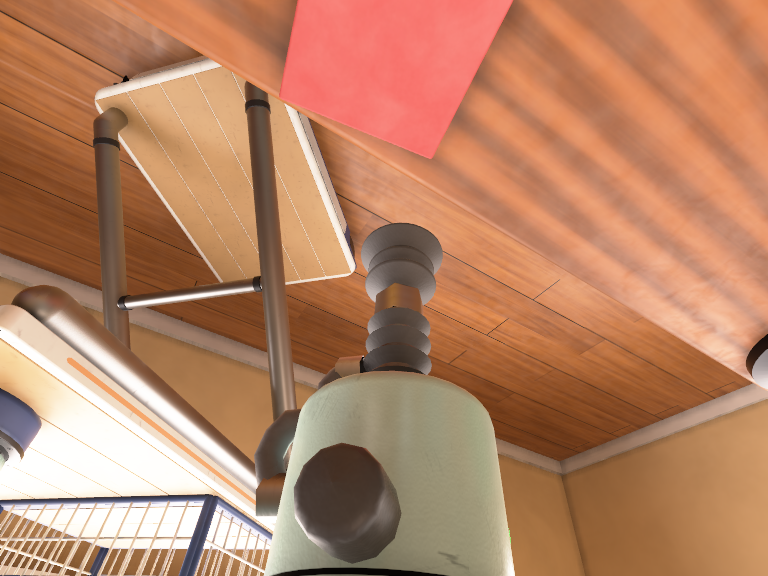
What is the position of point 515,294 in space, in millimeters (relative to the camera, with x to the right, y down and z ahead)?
(531, 26, 1641)

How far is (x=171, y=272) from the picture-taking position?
5.467 ft

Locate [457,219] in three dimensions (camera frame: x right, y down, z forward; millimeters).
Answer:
(254, -236, 1403)

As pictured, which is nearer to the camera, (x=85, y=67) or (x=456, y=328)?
(x=85, y=67)

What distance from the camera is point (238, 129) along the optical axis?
3.526 feet

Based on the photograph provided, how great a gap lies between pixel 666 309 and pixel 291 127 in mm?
923

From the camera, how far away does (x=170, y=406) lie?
52.8 centimetres

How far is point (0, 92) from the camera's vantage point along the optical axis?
118.4cm

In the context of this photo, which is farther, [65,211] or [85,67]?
[65,211]

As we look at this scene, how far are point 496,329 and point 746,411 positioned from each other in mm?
1330

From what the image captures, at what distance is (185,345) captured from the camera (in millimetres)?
1858

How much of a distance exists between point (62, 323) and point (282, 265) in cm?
51.1

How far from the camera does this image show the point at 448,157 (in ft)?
1.478

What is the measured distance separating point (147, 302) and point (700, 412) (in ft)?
8.408

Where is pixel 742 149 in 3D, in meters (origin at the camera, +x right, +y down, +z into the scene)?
(0.375, -0.145, 0.425)

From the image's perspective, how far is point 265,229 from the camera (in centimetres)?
88.8

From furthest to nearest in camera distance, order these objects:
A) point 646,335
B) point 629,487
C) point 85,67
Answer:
point 629,487
point 646,335
point 85,67

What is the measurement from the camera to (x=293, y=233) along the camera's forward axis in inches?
51.52

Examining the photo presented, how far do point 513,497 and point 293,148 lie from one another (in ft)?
7.402

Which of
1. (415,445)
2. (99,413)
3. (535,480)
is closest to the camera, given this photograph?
(415,445)

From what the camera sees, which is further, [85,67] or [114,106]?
[85,67]

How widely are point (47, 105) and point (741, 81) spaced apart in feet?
5.259

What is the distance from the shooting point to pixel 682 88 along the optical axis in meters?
0.388
